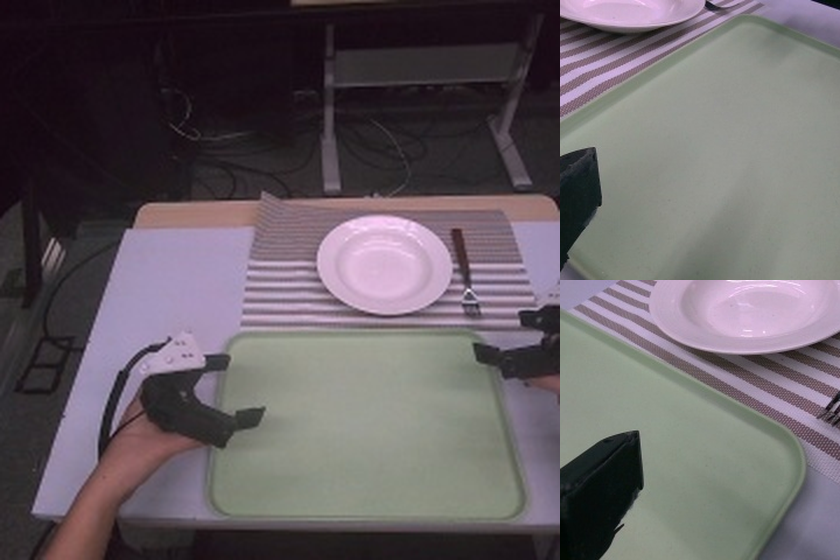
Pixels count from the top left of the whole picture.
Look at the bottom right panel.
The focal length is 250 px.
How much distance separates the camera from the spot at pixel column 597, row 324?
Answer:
319 mm
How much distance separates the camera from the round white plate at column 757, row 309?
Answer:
261 mm
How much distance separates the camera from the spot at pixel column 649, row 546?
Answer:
155 mm
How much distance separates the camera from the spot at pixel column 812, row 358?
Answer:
213 mm
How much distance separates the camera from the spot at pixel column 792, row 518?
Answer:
145 mm
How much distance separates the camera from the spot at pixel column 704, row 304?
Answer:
280 mm
